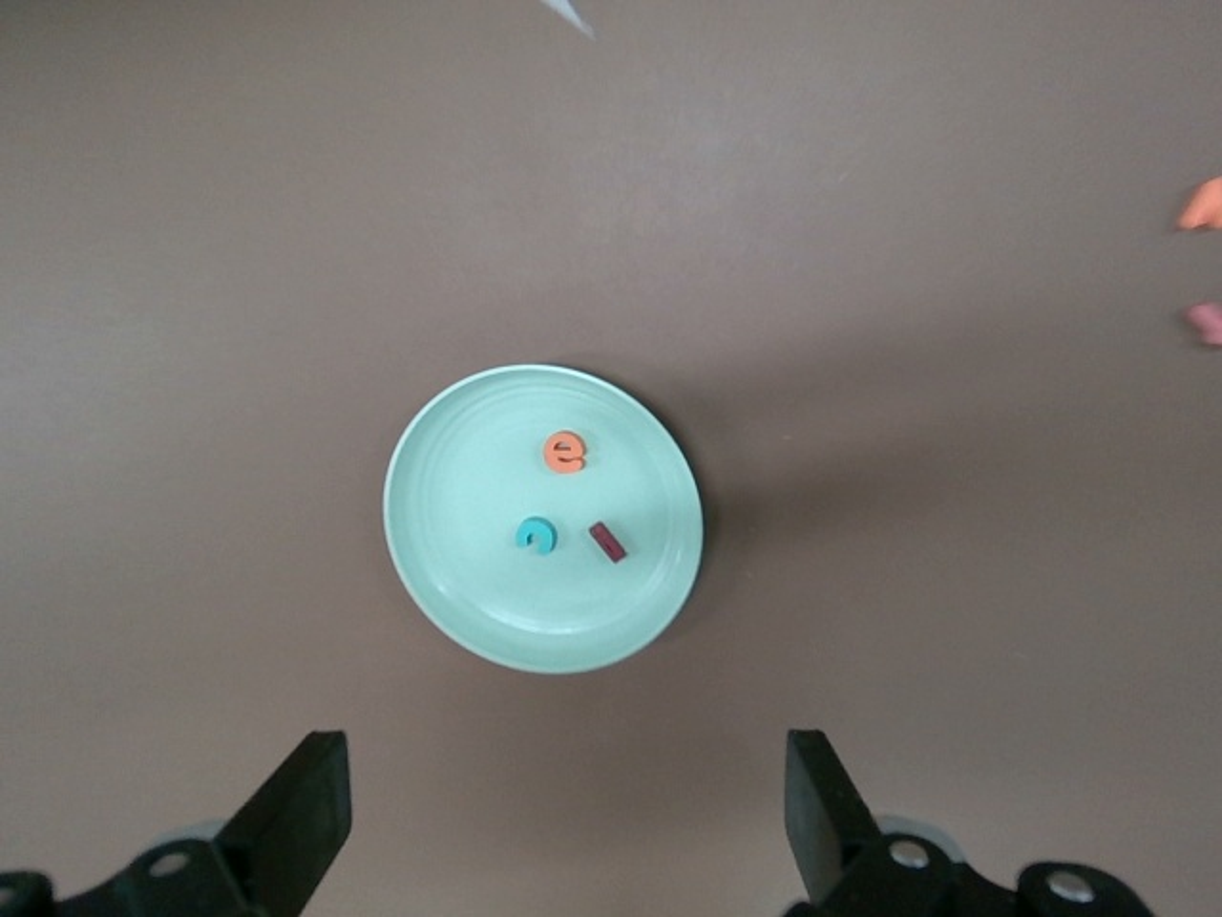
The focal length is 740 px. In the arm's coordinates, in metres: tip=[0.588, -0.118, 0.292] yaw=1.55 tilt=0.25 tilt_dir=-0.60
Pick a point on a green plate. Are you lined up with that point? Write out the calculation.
Green plate: pixel (468, 476)
Where the gripper would land: (664, 435)
Error right in the picture ~ -0.124 m
Error up in the picture ~ -0.034 m
Picture right, in the arm's axes = (cos(yaw), sin(yaw)) = (cos(1.55), sin(1.55)) = (0.021, 1.000)
Picture up, in the arm's axes = (-sin(yaw), cos(yaw)) = (-1.000, 0.021)
Move = error right * picture right + error up * picture up = -0.124 * (0.021, 1.000) + (-0.034) * (-1.000, 0.021) = (0.031, -0.125) m
New position = tip + move = (0.588, -0.118) + (0.031, -0.125) = (0.619, -0.243) m
Distance to move = sqrt(0.031**2 + (-0.125)**2) = 0.129 m
Lined up (within 0.02 m)? 0.129 >= 0.02, so no
